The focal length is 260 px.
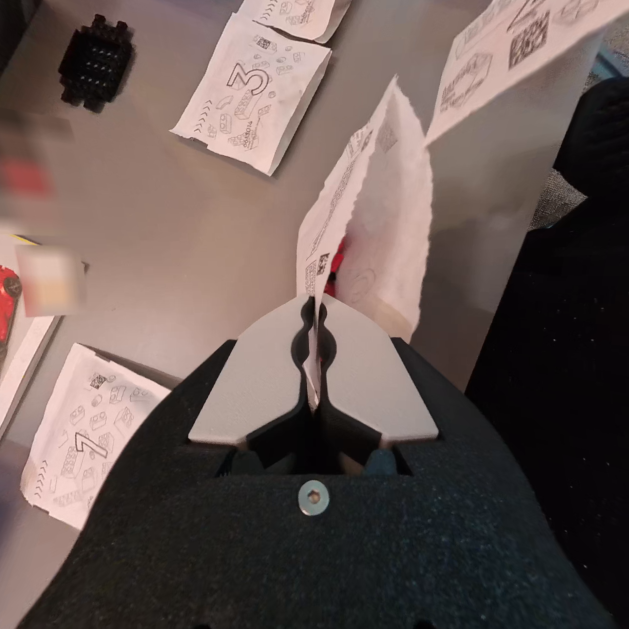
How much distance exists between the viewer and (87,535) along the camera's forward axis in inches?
1.92

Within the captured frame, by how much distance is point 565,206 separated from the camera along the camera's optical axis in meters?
0.963

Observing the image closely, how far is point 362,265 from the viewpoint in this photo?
0.145 metres

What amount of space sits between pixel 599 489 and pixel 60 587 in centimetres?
27.6

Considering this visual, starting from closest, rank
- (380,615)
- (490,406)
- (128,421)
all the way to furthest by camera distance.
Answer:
1. (380,615)
2. (128,421)
3. (490,406)

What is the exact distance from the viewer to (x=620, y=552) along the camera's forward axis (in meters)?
0.160

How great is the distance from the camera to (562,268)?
9.84 inches

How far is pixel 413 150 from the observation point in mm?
124

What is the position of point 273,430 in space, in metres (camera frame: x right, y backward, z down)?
(-0.010, -0.067, 0.029)

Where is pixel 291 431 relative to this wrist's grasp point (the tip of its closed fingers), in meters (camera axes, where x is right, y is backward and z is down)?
(-0.006, 0.074, 0.040)

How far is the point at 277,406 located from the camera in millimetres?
72

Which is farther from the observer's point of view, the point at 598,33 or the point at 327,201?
the point at 598,33

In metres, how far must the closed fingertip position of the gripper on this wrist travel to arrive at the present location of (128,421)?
0.192

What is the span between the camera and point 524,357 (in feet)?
0.762

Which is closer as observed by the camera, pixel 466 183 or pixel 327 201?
pixel 327 201

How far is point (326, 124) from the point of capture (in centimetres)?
26.4

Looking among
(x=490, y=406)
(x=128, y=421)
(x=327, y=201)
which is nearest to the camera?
(x=327, y=201)

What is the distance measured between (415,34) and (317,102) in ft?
0.403

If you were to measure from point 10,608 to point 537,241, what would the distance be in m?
0.612

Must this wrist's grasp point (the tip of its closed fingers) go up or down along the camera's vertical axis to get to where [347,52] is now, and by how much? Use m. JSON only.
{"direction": "up", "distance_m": 0.259}

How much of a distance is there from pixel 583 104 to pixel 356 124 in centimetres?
24.4

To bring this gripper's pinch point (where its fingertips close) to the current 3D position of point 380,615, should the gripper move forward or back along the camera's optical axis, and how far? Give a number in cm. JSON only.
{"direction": "back", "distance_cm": 10.7}

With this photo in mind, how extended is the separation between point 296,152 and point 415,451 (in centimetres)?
28.2

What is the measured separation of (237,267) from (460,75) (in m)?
0.207

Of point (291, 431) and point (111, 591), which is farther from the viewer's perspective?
point (291, 431)

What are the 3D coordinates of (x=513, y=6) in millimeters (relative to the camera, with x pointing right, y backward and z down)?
(88, -117, -136)

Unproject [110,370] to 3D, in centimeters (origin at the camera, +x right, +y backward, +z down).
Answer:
(-18.5, -23.9, 5.1)
